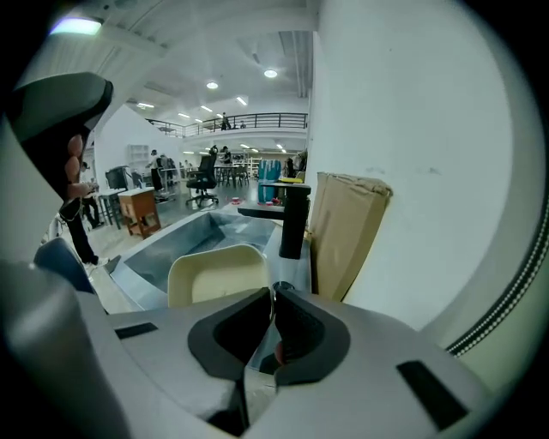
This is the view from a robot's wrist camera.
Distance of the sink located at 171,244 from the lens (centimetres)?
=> 39.0
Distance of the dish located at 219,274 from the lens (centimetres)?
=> 13.5
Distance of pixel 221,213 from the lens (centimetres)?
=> 58.0
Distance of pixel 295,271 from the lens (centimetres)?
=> 27.5
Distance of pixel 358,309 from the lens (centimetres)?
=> 6.5
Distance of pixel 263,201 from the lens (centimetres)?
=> 277.9
